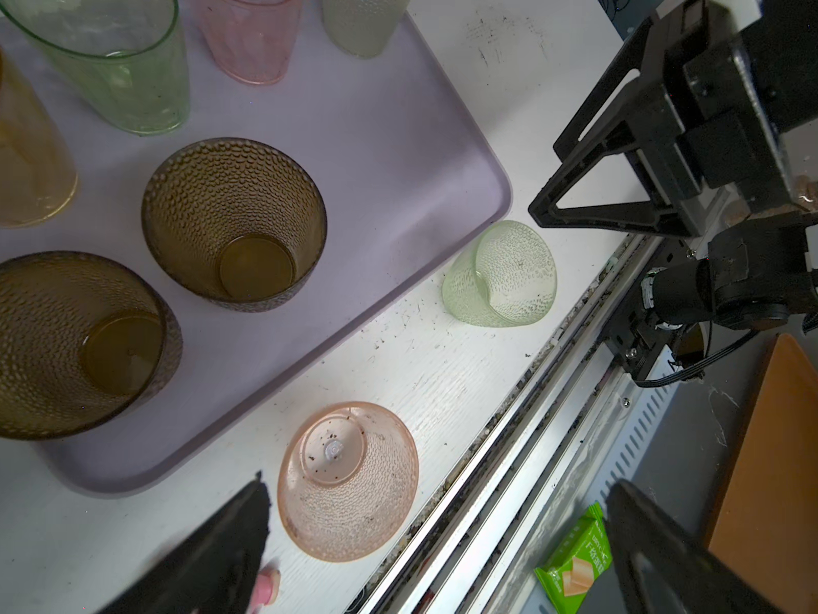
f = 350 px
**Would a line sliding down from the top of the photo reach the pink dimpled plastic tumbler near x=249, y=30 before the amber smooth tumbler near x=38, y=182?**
yes

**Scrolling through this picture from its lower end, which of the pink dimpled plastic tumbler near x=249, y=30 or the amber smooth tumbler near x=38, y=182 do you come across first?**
the amber smooth tumbler

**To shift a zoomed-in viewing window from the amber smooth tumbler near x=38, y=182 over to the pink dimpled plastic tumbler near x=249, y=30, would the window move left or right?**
right

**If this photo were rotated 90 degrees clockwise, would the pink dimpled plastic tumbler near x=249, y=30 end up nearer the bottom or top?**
top

